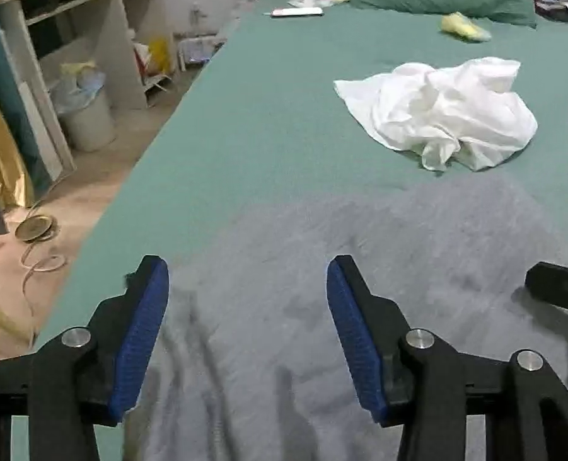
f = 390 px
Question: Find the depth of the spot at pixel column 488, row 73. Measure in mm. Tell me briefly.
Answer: Close to 419 mm.

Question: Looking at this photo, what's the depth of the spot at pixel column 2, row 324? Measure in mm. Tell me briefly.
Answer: Around 783 mm.

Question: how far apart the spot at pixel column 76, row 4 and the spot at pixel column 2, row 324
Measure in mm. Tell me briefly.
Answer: Straight line: 1069 mm.

